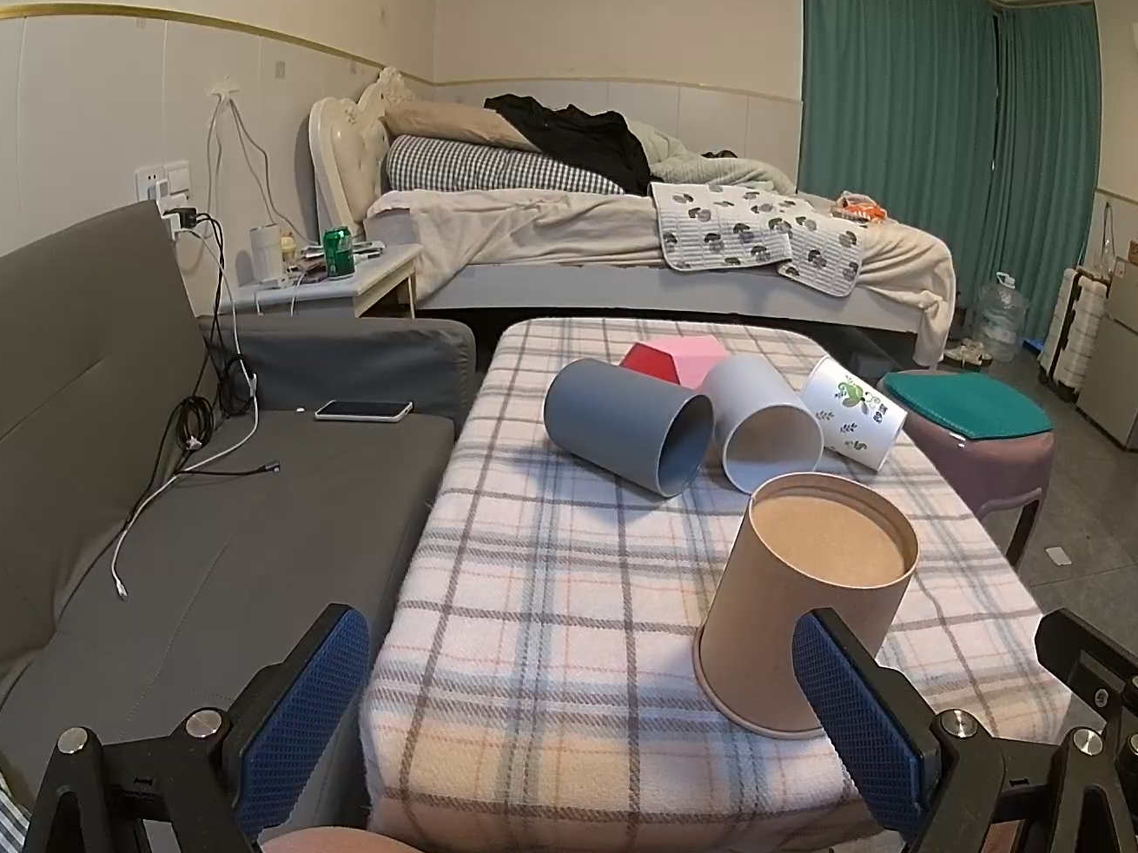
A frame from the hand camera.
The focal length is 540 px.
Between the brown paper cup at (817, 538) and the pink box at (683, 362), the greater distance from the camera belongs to the pink box.
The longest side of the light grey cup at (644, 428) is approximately five inches.
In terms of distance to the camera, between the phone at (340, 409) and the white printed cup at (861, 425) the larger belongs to the phone.
